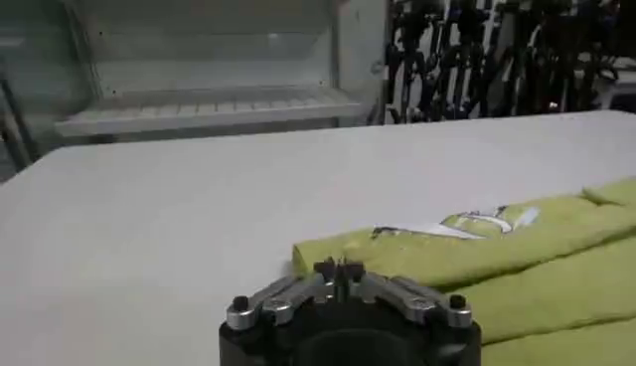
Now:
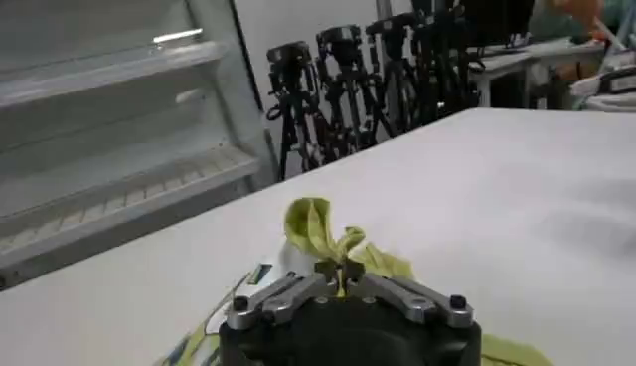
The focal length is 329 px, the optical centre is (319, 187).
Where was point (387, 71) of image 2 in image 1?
[504, 55]
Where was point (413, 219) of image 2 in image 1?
[563, 180]
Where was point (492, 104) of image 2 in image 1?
hidden
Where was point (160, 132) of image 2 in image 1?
[271, 55]
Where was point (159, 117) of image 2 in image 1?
[275, 40]
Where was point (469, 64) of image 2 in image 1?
[600, 70]
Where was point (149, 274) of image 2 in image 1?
[299, 159]
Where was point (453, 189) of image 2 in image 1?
[603, 168]
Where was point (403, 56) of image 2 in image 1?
[529, 44]
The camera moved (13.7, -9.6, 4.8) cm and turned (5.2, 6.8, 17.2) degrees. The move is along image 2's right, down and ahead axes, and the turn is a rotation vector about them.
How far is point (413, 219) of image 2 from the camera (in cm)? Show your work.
Match in image 1: (563, 180)
Lens distortion: small
Without the rotation = (563, 180) rotated by (-5.2, -6.8, -17.2) degrees = (499, 148)
Shift in x = 499 - 413 = 86 px
Pixels from centre = 499 - 319 = 180 px
Depth = (focal length * move right - pixels from centre * move ahead) / shift = (329 * 13.7 - 180 * 4.8) / 86 = (4507.3 - 864) / 86 = 3643.3 / 86 = 42.4 cm
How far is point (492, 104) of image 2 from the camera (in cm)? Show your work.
Match in image 1: hidden, so can't triangulate
Estimated depth: about 166.3 cm
